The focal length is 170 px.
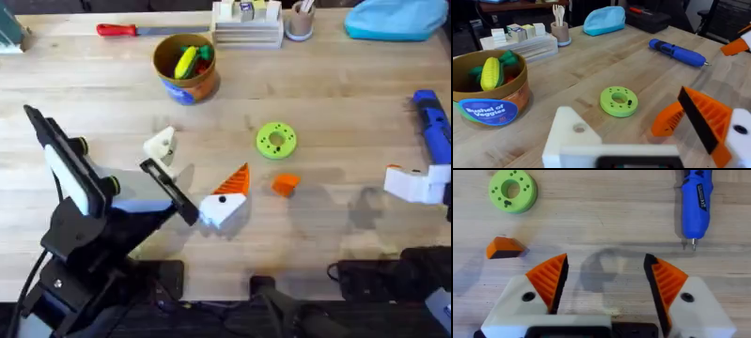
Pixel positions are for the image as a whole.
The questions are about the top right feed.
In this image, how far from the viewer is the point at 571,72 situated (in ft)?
1.60

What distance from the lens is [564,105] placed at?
1.266 feet

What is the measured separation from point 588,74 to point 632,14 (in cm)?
49.6

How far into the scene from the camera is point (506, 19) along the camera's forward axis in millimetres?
1346

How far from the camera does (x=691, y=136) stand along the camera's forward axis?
1.157ft

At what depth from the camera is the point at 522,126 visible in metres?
0.33

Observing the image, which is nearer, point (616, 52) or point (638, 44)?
point (616, 52)

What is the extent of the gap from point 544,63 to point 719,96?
1.676 feet

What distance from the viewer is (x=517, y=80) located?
0.29m

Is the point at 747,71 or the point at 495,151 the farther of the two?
the point at 747,71

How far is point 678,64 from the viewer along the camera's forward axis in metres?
0.60

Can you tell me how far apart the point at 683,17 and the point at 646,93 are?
1603mm

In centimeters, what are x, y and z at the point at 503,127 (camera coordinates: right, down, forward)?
(-18.6, 7.9, 32.5)

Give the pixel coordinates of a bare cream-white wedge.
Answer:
(571,133)

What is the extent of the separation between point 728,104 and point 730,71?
0.22m

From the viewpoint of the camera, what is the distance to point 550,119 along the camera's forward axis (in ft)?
1.15

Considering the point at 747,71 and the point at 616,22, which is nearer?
the point at 747,71

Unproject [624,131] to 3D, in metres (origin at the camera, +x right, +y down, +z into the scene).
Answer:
(0.049, 0.094, 0.346)
